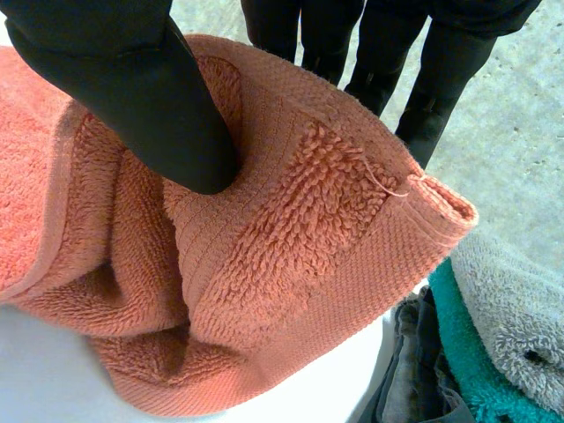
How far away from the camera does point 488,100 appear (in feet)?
1.62

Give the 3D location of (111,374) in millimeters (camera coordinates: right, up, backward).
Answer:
(-72, -72, -149)

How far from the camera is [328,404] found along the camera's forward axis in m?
0.22

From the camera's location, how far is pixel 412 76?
512 millimetres

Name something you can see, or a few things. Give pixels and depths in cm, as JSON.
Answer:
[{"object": "teal towel", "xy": [476, 361], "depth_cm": 20.3}, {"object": "grey towel", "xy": [515, 300], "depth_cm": 19.8}]

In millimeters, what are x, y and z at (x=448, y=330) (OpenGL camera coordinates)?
(122, -88, -248)

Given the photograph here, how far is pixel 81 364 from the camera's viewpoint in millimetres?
149

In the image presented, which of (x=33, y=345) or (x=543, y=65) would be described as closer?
(x=33, y=345)

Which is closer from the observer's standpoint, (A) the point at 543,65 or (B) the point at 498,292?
(B) the point at 498,292

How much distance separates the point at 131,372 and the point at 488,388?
0.595ft

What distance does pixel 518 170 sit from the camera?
509 mm

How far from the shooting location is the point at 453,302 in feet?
0.88

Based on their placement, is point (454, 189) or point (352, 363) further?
point (454, 189)

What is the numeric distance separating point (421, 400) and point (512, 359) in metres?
0.07

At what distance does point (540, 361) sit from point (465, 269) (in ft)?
0.33

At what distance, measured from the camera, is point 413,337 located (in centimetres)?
27.9

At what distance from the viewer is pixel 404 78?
0.52 m

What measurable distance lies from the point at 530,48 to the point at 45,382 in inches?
24.06
